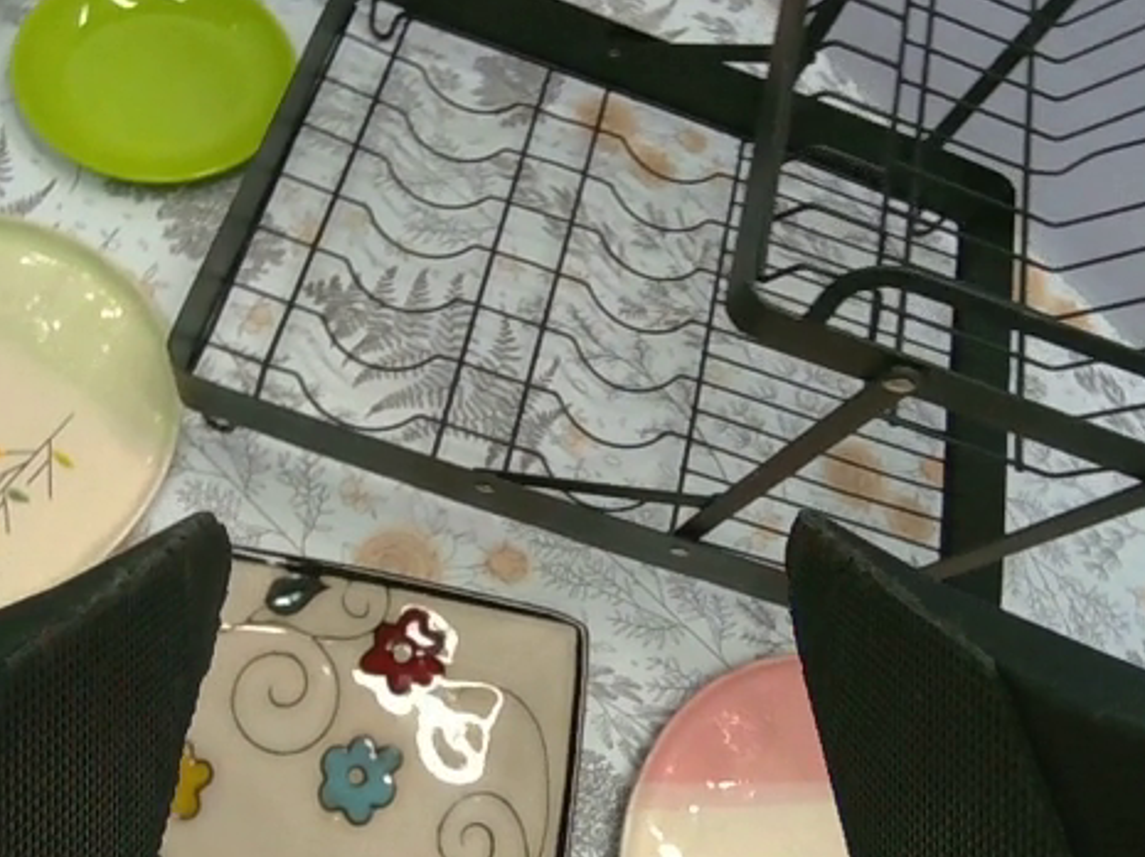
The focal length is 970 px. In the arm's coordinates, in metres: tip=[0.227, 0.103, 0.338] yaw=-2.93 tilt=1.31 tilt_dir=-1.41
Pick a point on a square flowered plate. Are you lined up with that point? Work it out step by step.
Square flowered plate: at (368, 840)
Spot straight below the gripper: (361, 743)
Gap right in the image ≈ 0.006 m
Gap up in the image ≈ -0.040 m
Image right, in the arm's axes = (cos(yaw), sin(yaw)) = (cos(-2.93), sin(-2.93)) = (-0.978, -0.210)
Image up, in the arm's axes = (-sin(yaw), cos(yaw)) = (0.210, -0.978)
Move = gap right × image right + gap up × image up = 0.006 × (-0.978, -0.210) + (-0.040) × (0.210, -0.978) = (-0.014, 0.038) m
Goal = tip + move = (0.227, 0.103) + (-0.014, 0.038) = (0.213, 0.141) m
Distance to move = √((-0.014)² + 0.038²) = 0.040 m
Lined up (within 0.02 m)? 0.040 ≥ 0.02, so no
